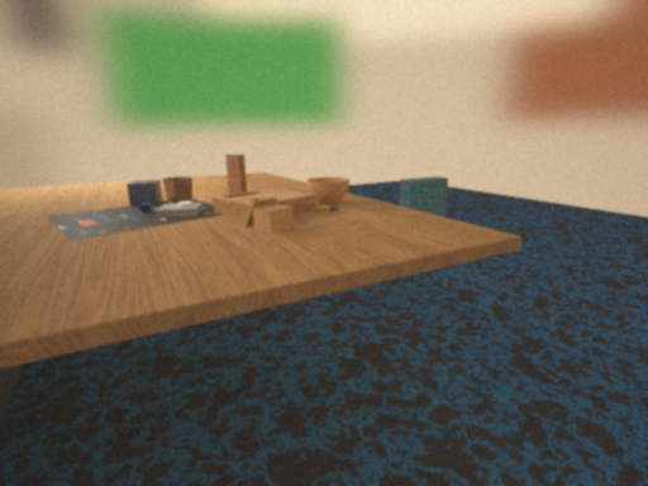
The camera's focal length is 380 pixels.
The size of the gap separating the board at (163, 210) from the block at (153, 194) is 13 cm.
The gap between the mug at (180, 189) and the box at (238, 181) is 14 cm.
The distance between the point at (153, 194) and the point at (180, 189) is 11 cm.
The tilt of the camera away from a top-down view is 74°.
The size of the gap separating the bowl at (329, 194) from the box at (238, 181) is 23 cm.
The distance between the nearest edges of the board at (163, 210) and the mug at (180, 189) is 4 cm.
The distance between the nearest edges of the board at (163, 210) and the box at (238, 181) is 20 cm.
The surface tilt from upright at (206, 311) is 0°.
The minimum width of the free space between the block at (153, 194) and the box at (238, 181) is 21 cm.
